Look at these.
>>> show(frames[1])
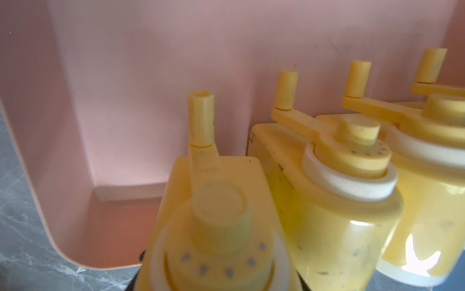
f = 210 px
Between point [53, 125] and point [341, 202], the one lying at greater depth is point [53, 125].
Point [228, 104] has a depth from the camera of 14 cm.
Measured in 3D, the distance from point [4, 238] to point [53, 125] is 11 cm.
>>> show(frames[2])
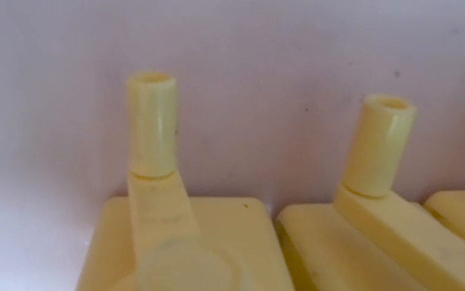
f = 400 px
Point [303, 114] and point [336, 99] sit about 1 cm from each other.
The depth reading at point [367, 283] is 9 cm.
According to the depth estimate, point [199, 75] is 10 cm from the camera.
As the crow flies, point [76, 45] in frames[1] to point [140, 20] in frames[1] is 4 cm.
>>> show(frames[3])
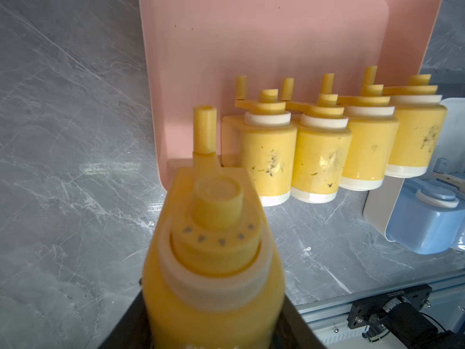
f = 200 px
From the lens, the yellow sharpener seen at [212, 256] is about 5 cm away.
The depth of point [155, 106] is 18 cm.
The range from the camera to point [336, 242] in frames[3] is 35 cm.
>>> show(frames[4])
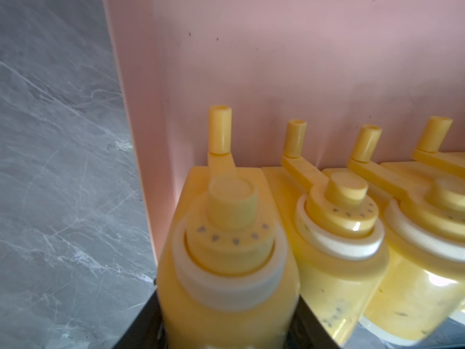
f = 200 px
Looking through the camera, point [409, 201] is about 10 cm away.
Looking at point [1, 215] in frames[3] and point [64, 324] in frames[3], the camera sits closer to point [1, 215] in frames[3].
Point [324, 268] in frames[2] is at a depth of 10 cm.
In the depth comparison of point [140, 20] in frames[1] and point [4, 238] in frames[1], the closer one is point [140, 20] in frames[1].
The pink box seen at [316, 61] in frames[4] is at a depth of 12 cm.
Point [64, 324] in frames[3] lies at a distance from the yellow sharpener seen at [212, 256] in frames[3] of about 34 cm.
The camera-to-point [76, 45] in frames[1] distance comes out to 11 cm.
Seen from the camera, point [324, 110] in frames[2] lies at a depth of 12 cm.
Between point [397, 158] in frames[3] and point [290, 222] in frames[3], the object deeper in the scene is point [290, 222] in frames[3].
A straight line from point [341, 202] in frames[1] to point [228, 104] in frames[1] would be 9 cm long.
